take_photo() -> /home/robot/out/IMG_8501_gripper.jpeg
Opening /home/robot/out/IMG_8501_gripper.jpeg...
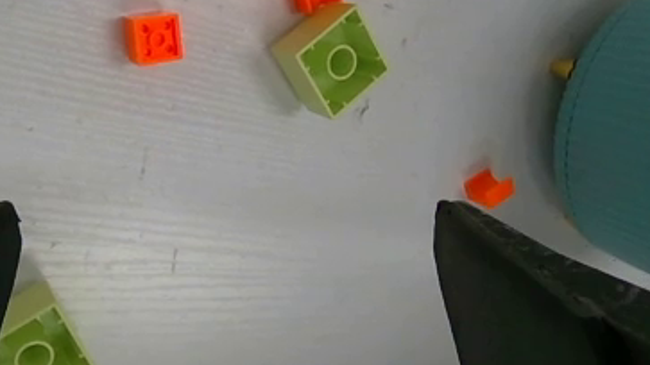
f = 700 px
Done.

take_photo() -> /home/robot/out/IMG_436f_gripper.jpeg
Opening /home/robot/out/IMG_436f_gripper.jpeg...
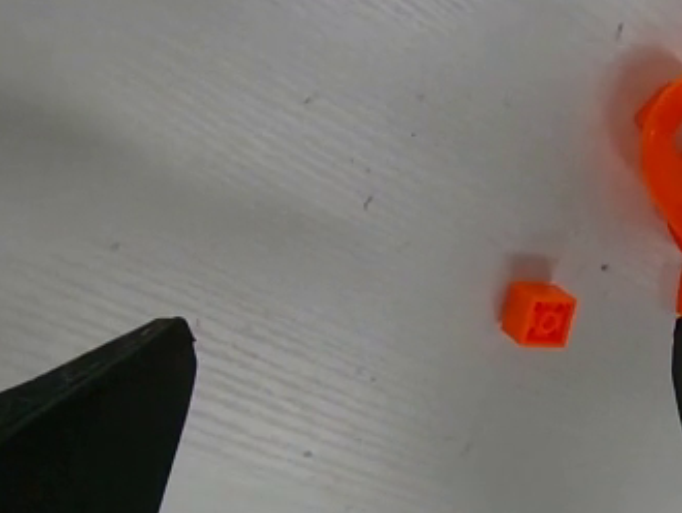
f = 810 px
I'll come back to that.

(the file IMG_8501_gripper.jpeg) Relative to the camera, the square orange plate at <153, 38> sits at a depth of 23.8 centimetres.
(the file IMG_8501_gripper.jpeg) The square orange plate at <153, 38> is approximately 1.9 centimetres in width.
